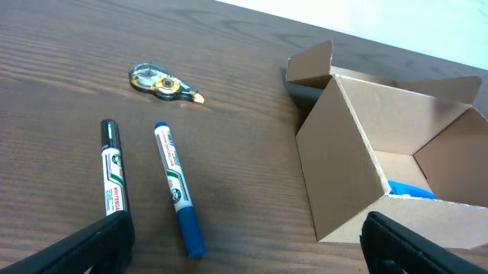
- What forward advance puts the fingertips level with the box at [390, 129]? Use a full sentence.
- To be level with the box at [390, 129], the gripper must still advance 22.2 centimetres.
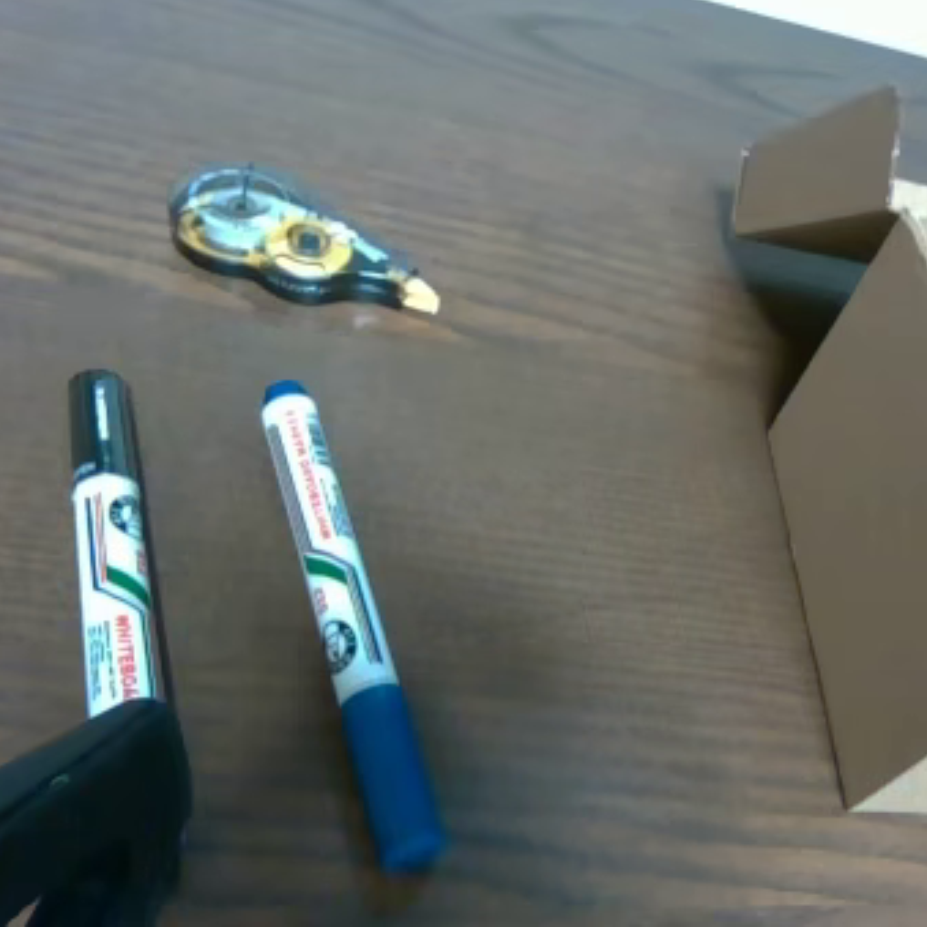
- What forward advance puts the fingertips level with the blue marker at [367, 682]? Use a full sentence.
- To be level with the blue marker at [367, 682], the gripper must still advance 9.0 centimetres.
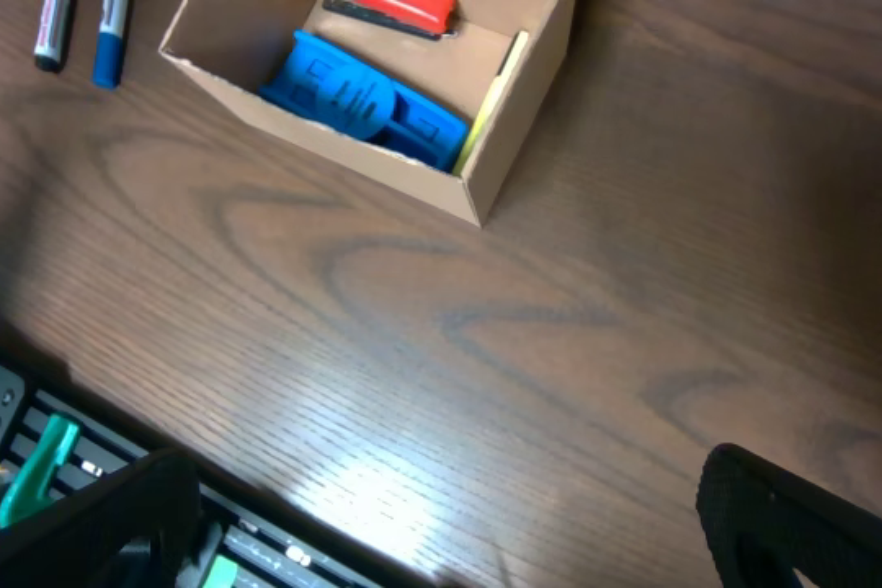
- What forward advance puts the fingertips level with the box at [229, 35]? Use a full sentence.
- To be level with the box at [229, 35], the gripper must still advance 29.6 centimetres.
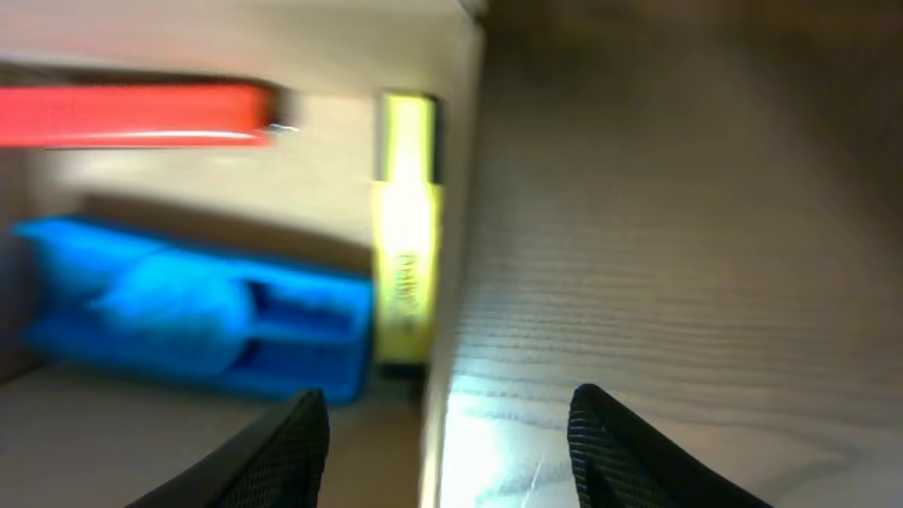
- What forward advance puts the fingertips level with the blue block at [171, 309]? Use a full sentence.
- To be level with the blue block at [171, 309], the gripper must still advance 8.1 centimetres.
